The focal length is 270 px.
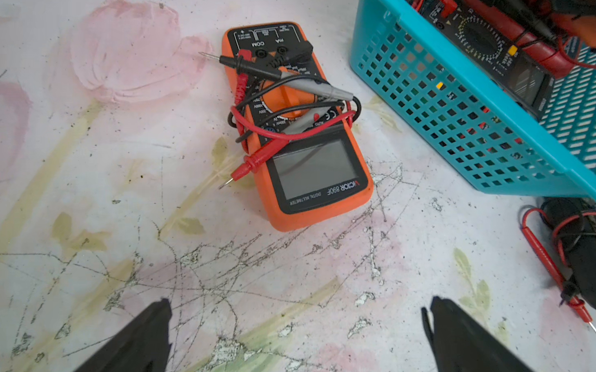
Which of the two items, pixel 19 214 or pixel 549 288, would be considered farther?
pixel 549 288

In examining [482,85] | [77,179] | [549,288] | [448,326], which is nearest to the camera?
[448,326]

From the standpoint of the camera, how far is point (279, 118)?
0.204 metres

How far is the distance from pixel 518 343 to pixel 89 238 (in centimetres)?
34.8

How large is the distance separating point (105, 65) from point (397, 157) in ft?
0.892

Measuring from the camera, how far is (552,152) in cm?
16.9

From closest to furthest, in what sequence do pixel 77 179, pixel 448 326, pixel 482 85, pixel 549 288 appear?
pixel 448 326
pixel 482 85
pixel 77 179
pixel 549 288

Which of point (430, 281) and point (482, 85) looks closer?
point (482, 85)

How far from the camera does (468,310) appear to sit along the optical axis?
0.242 m

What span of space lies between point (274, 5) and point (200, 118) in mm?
150

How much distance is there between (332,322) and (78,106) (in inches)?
9.84

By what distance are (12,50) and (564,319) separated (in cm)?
52.2

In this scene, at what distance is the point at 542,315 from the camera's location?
0.846 ft

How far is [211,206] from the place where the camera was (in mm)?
216

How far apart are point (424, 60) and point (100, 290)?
27.2cm

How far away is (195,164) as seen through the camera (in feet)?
0.728

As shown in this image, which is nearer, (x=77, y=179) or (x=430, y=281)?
(x=77, y=179)

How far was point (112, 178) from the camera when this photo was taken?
20.6 cm

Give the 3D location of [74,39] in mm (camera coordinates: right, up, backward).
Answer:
(-189, 116, -225)

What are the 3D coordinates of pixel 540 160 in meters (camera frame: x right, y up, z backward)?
(0.173, 0.018, -0.193)

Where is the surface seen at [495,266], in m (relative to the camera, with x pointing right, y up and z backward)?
(0.184, -0.069, -0.260)

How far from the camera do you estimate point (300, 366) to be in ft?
0.665

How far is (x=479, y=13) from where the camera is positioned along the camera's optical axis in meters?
0.313
